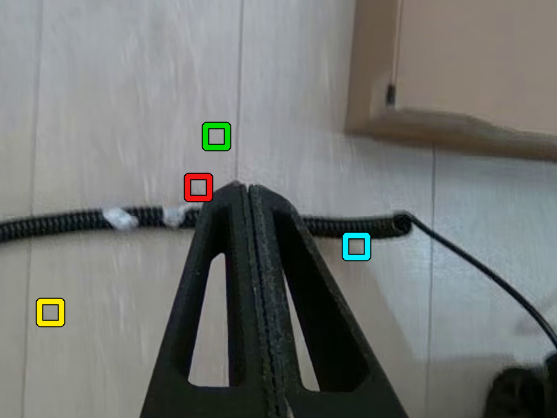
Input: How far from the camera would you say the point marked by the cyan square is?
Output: 25.7 inches
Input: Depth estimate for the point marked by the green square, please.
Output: 25.2 inches
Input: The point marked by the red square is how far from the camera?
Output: 24.9 inches
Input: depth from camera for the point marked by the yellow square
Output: 23.7 inches
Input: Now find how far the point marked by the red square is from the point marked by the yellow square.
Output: 8.0 inches
